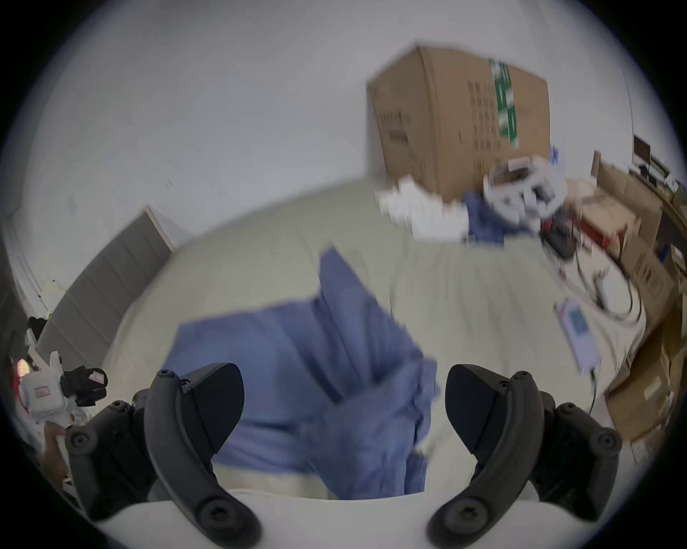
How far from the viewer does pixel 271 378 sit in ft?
1.01

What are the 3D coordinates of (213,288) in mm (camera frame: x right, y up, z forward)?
(-418, -42, 569)

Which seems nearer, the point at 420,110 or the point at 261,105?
the point at 420,110

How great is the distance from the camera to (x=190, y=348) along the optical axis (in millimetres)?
396

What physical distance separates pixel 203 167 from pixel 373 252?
109.6cm

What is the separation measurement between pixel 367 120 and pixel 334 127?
0.17 m

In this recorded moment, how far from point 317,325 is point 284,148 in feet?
3.13

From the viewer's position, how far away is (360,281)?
1.311 ft

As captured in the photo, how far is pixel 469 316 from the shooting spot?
0.31 meters

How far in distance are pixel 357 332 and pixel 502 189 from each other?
522 mm

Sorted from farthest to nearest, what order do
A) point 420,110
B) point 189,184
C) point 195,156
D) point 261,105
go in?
point 189,184 → point 195,156 → point 261,105 → point 420,110

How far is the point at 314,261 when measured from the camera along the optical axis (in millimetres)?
530

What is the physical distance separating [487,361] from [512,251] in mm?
304

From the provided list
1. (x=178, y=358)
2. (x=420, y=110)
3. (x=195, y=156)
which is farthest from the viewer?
(x=195, y=156)

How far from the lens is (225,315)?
453mm

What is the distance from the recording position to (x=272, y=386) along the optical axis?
297mm

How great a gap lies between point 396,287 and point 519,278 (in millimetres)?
278

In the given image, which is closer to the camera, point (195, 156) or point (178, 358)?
point (178, 358)

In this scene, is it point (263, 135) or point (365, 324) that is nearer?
point (365, 324)

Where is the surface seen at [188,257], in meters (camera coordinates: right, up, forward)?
(-0.826, 0.096, 0.879)

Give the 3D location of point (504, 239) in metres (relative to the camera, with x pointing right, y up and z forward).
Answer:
(0.422, 0.093, 0.420)

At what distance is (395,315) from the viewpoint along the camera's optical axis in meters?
0.35

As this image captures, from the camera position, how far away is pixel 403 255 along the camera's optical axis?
46.5cm
